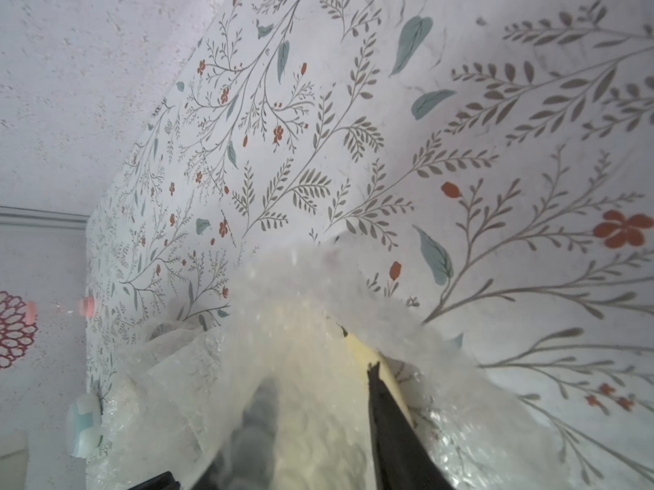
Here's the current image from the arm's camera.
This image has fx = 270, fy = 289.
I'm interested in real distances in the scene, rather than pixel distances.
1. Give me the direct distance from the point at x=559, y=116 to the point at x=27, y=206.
0.967 m
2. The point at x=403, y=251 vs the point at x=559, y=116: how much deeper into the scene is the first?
0.041 m
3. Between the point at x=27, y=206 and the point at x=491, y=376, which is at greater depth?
the point at x=27, y=206
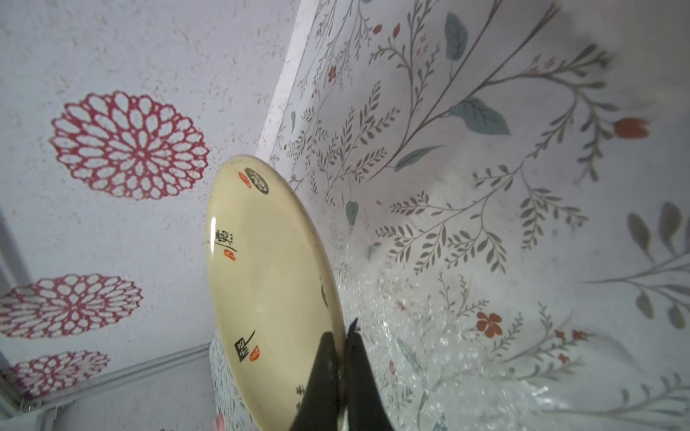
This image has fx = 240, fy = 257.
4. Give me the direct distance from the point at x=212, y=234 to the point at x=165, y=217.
0.344 m
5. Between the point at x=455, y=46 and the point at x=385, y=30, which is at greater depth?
the point at x=385, y=30
